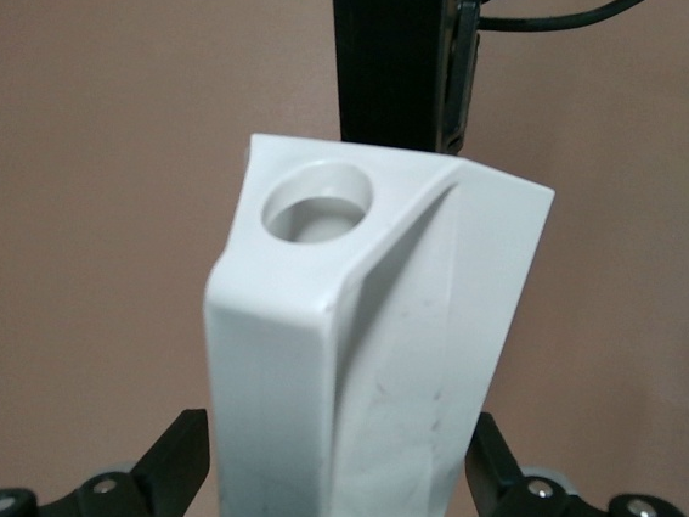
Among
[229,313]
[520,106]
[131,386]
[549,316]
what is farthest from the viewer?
[520,106]

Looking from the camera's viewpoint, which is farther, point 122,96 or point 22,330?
point 122,96

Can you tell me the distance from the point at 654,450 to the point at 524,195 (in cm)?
54.7

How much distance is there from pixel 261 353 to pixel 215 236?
44.5 cm

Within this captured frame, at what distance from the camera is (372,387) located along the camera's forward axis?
0.110 metres

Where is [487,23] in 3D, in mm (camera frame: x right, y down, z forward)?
(74, -121, 240)

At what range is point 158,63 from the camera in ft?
1.764

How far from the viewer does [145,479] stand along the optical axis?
0.383ft

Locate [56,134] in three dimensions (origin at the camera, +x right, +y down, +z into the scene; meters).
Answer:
(-0.311, -0.134, 0.520)

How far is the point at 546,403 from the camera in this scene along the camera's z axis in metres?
0.506

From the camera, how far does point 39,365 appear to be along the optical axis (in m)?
0.486

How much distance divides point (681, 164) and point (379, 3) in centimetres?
56.9

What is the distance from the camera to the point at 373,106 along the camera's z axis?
171 mm

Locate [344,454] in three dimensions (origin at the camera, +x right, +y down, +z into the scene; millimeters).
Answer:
(0, 47, 113)

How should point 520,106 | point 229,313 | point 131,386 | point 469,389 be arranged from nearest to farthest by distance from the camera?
1. point 229,313
2. point 469,389
3. point 131,386
4. point 520,106

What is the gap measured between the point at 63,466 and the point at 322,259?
1.693ft

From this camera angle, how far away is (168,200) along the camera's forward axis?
517mm

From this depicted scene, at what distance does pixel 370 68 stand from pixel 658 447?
557mm

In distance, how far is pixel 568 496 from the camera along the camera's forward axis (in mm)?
102

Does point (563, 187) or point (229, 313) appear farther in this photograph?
point (563, 187)

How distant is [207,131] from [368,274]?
48.3 cm

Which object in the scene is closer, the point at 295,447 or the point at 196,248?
the point at 295,447

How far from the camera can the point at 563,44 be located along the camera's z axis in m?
0.568
